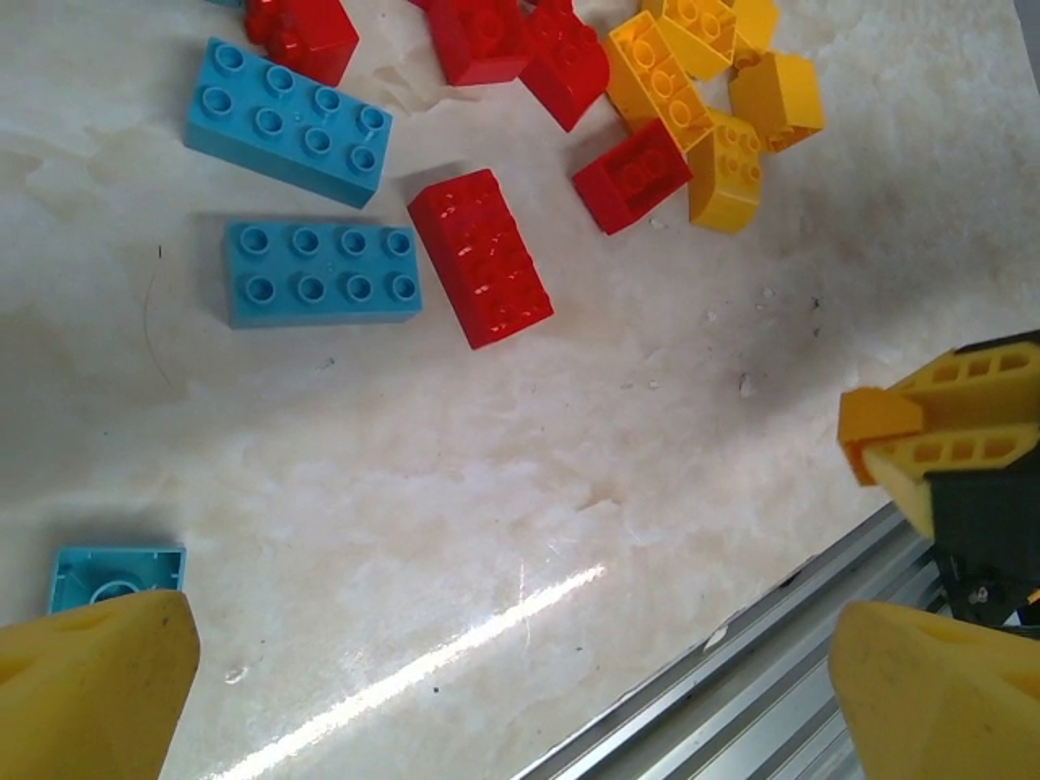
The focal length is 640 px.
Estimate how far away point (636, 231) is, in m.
0.310
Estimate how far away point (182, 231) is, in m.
0.213
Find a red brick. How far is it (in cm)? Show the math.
Position in the image: (480, 257)
Opposite edges: (446, 181), (513, 334)
Size in pixels = sqrt((513 - 446)^2 + (334 - 181)^2) = 167 px
True size ≈ 6.4 cm
Depth = focal length * true size / size in pixels = 640 * 6.4 / 167 = 24.5 cm
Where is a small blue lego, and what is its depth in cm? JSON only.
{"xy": [114, 574], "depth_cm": 18.0}
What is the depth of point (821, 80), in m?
0.398
